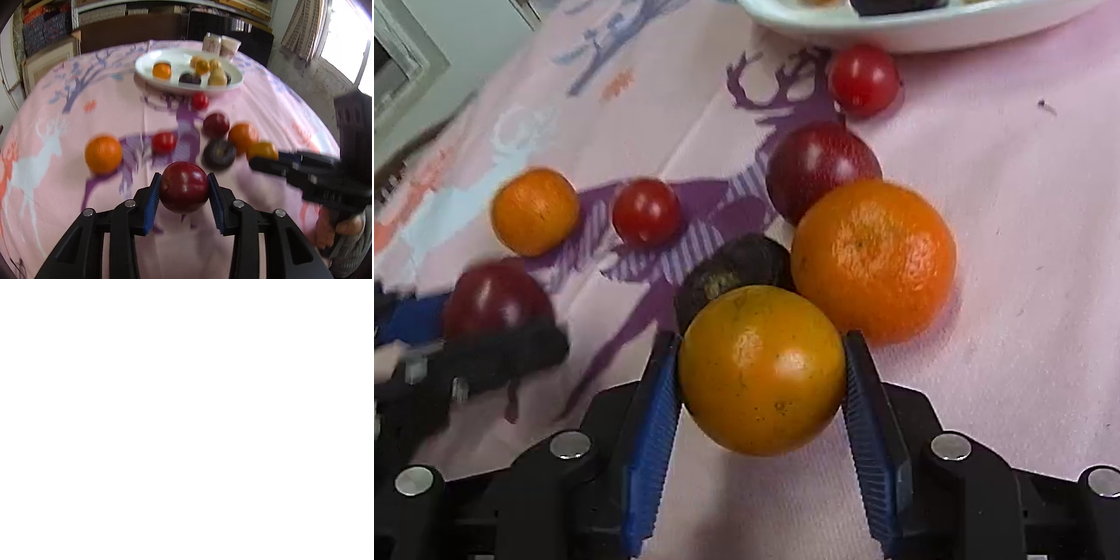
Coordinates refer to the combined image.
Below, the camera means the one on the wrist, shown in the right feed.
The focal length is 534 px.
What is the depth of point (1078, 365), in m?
0.116
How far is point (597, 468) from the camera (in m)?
0.075
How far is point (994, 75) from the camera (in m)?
0.202
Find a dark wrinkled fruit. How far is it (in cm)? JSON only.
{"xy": [728, 274], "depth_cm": 16.5}
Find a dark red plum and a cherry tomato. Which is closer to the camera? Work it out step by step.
Dark red plum: pixel (823, 168), depth ≈ 16.5 cm
Cherry tomato: pixel (864, 78), depth ≈ 20.3 cm
Compare the depths: 16.5 < 20.3
Closer: dark red plum
